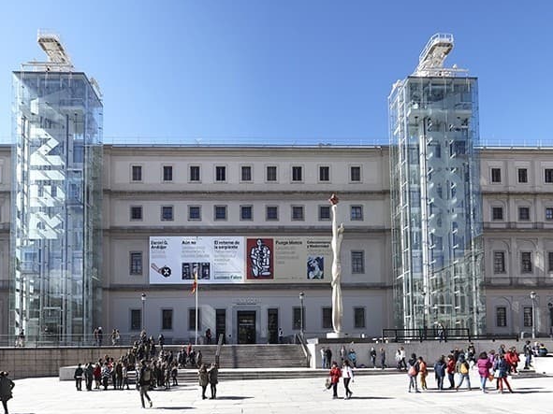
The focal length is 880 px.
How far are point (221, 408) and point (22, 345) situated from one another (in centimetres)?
3077

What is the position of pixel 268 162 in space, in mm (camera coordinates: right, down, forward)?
(-608, -3243, 63356)

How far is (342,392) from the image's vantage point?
32642 millimetres

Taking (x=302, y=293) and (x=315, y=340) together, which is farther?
(x=302, y=293)

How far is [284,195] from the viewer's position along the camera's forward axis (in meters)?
63.1

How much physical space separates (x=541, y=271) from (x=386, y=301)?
38.7ft

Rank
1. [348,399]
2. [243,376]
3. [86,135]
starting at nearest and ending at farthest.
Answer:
1. [348,399]
2. [243,376]
3. [86,135]

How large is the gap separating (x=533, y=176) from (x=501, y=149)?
3227 mm

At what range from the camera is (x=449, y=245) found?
59.6 metres

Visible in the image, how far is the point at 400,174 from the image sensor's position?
203 ft

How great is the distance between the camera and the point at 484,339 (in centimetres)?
5142

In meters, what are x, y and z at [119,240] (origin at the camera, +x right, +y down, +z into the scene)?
(-11.17, 2.39, 62.33)

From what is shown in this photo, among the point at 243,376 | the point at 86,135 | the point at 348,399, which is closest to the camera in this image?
the point at 348,399

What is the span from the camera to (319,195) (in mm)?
63255

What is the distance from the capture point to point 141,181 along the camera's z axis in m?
62.7

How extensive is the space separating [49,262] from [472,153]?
96.7ft

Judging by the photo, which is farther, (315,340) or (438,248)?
(438,248)

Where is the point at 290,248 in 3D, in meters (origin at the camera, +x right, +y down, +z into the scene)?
(1.00, 2.93, 62.40)

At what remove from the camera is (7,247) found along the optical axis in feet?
203

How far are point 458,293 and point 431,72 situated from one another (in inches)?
625

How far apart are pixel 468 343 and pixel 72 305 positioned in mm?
25653

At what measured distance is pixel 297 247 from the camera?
62491mm
